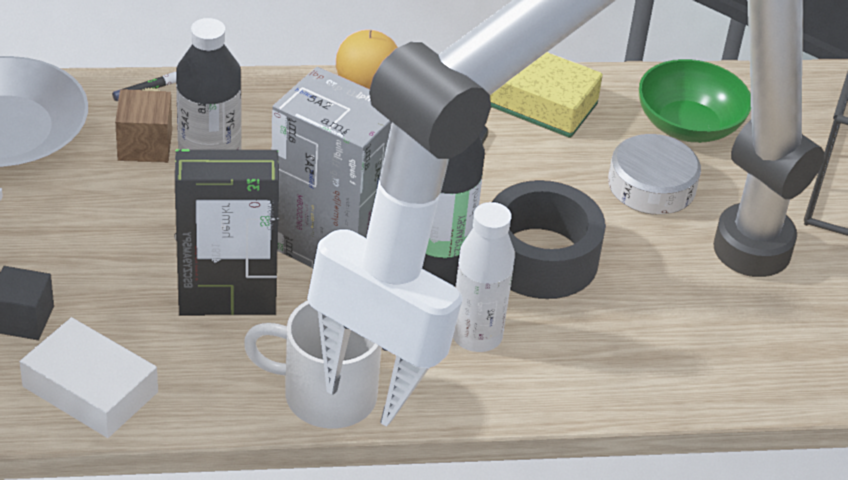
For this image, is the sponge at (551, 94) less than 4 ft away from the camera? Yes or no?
No
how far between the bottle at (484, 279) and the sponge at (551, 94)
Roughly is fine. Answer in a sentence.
My estimate is 1 ft.
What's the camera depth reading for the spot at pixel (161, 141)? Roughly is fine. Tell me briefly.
Estimated at 6 ft.
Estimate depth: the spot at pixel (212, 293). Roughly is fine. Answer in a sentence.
The spot at pixel (212, 293) sits about 5 ft away.
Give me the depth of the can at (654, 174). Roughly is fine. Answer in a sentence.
I'd say 6 ft.
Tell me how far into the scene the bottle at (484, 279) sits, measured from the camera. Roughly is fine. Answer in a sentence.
I'd estimate 5 ft.
